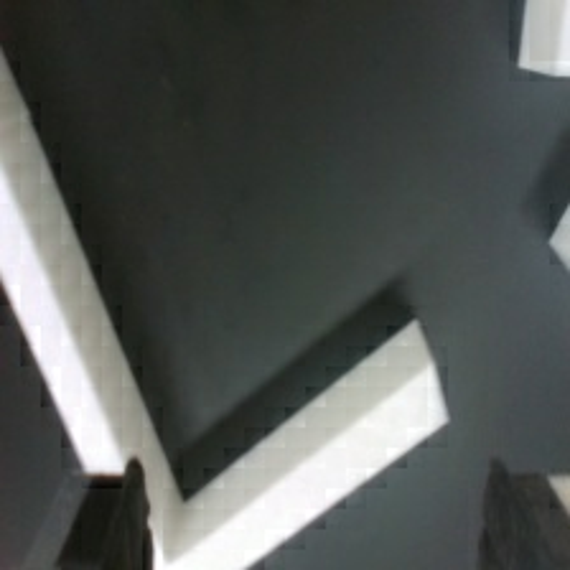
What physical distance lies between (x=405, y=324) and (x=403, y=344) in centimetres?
1.0

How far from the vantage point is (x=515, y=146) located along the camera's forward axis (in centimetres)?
19.9

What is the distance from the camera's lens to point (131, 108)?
0.20 metres

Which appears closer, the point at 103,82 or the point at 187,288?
the point at 103,82

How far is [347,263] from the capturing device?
212 mm

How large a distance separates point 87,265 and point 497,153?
0.21m

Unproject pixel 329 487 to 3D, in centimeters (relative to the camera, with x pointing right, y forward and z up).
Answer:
(2.1, 21.0, -6.1)

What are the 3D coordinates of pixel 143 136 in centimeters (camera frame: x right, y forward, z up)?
(-7.2, 20.0, 4.0)

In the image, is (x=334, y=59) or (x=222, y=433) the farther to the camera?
(x=222, y=433)

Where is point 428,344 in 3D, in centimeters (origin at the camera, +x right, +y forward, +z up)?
(7.7, 22.1, -2.0)

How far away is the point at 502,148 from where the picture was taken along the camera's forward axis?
0.656ft

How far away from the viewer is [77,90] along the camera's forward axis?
0.20 meters

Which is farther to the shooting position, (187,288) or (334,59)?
(187,288)

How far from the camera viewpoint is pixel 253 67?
0.19 meters

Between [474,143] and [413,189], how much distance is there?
3.1 cm

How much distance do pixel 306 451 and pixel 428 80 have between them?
0.12m

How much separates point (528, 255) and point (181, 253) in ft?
0.59

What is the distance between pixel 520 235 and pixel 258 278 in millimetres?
137

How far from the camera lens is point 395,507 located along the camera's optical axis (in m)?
0.24

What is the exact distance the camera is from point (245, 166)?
203 millimetres

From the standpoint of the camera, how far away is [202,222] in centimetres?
20.8
